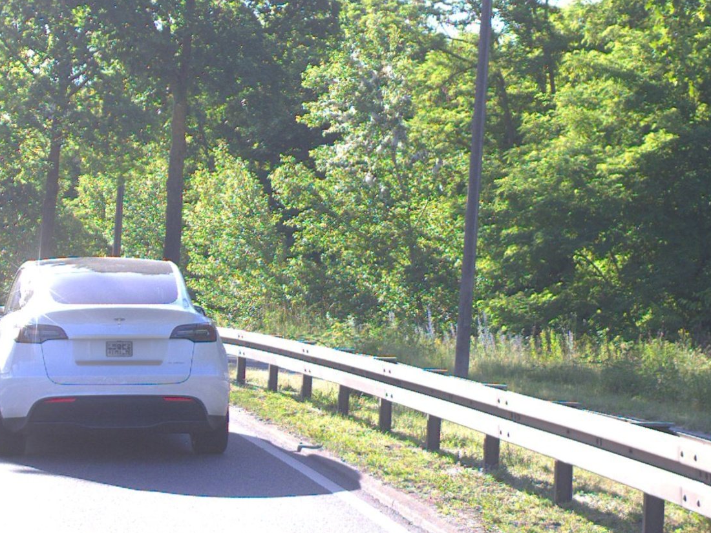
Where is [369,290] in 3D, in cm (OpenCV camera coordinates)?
(32, 53, 4985)

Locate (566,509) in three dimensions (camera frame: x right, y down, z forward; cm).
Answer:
(128, 147, 1352)

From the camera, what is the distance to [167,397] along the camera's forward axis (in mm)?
16748

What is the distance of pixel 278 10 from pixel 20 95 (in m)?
13.7

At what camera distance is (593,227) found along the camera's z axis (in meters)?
41.7

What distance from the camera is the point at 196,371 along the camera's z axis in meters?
16.9

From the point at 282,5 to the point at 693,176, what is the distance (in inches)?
392

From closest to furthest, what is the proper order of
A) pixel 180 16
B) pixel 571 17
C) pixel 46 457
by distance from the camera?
pixel 46 457
pixel 180 16
pixel 571 17

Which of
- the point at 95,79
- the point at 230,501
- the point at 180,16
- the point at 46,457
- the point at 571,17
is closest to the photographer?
the point at 230,501

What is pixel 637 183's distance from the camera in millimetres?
40826

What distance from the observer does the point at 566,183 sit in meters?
41.8

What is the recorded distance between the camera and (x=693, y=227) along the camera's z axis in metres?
41.6

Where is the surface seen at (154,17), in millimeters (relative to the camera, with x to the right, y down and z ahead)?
(-3134, -3856, 34525)

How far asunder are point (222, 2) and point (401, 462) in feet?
66.1

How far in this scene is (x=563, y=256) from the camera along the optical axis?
4293 centimetres

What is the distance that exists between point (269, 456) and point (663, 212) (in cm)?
2460

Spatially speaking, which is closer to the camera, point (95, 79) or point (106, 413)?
point (106, 413)

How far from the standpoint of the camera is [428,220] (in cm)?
4974

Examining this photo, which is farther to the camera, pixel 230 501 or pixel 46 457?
pixel 46 457

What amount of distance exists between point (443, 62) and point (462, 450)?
42.9m

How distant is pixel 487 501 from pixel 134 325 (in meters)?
3.81

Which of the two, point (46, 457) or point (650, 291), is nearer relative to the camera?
point (46, 457)

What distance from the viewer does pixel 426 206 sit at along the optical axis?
4990 cm
